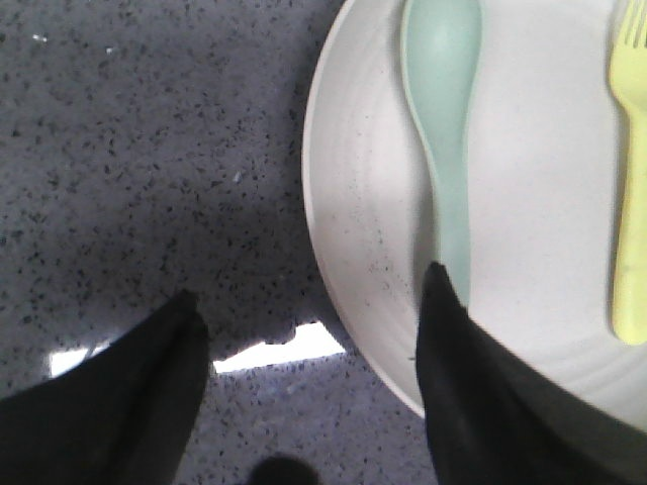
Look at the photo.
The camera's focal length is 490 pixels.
Question: Tell me how far into the scene the point at (218, 156) sits, measured from the camera. (Unit: cm) Answer in JSON.
Answer: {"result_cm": 19.8}

Question: Tell me the distance from the viewpoint to the point at (141, 150). (Unit: cm) Answer in JSON.
Answer: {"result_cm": 19.1}

Question: What is the Euclidean distance between the point at (161, 193) and the point at (159, 91) (cm)? Answer in JSON.
Answer: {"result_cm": 4.0}

